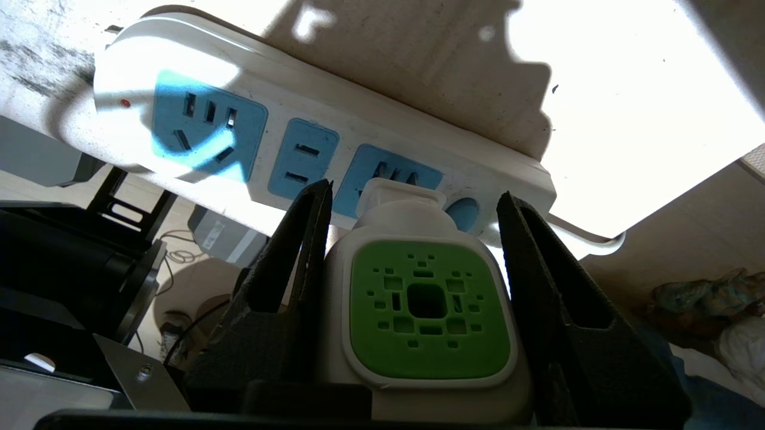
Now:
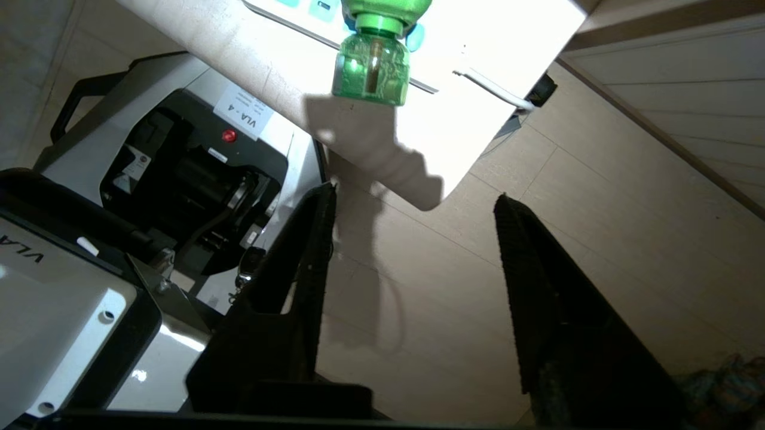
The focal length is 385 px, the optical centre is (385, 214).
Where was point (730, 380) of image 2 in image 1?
[725, 291]
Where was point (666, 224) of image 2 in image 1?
hidden
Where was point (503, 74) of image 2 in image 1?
[600, 198]
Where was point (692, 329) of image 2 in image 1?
[707, 246]
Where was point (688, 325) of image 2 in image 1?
[705, 241]
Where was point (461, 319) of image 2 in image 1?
hidden
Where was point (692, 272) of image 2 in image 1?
[731, 193]
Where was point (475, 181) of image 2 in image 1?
hidden
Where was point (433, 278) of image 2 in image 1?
hidden
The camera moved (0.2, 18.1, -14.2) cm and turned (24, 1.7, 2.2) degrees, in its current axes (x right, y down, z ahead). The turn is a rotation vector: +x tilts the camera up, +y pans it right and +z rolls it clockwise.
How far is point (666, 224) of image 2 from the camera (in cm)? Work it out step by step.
In image 1: hidden, so can't triangulate
Depth ~ 118.6 cm
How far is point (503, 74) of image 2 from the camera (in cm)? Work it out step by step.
In image 1: (600, 198)
Lens distortion: small
With the camera's turn undone = (600, 198) rotated by (-24, -1.7, -2.2) degrees = (602, 356)
Parallax in y = 356 - 74 = 282 px
Pixels from centre = 356 - 214 = 142 px
Depth = (focal length * move down - pixels from centre * move ahead) / parallax = (385 * 18.1 - 142 * (-14.2)) / 282 = (6968.5 - (-2016.4)) / 282 = 8984.9 / 282 = 31.9 cm
